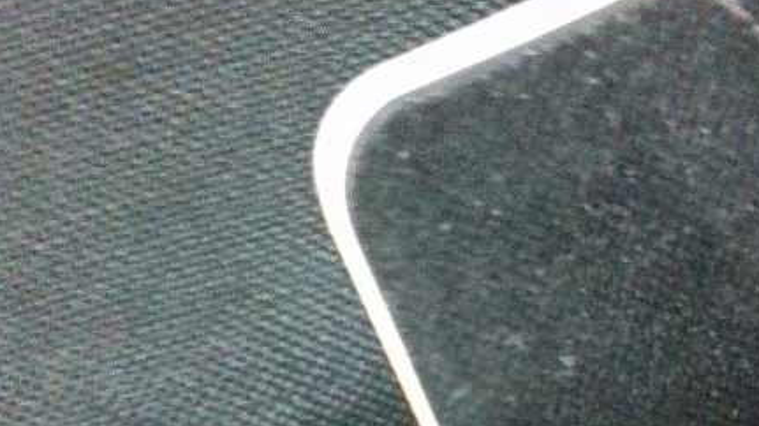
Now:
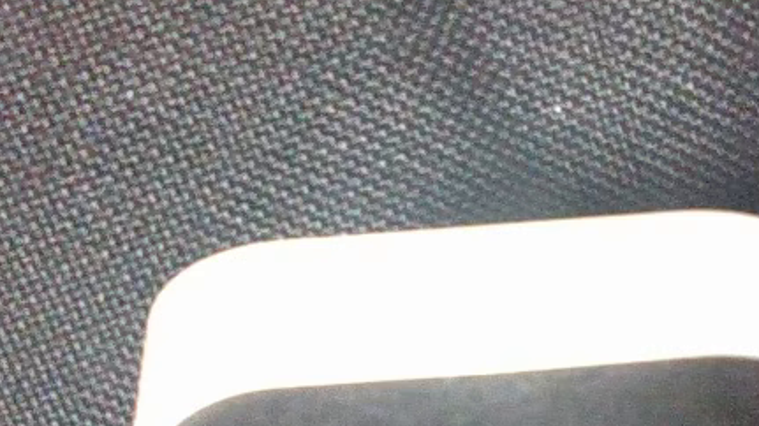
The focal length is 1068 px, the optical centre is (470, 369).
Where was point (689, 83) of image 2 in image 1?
out of view
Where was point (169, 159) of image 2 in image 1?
out of view
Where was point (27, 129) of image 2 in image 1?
out of view
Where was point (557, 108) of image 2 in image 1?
out of view
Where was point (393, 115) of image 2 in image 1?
out of view
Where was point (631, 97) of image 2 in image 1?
out of view
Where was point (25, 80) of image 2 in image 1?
out of view
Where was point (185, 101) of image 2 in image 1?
out of view
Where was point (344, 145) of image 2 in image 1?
out of view
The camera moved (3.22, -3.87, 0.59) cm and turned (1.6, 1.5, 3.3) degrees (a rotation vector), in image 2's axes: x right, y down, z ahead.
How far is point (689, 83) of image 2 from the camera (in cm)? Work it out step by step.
Same point in image 1: out of view, so can't triangulate
Estimated depth ≈ 15.2 cm
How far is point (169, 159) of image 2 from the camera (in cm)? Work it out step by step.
Same point in image 1: out of view, so can't triangulate
Estimated depth ≈ 14.4 cm
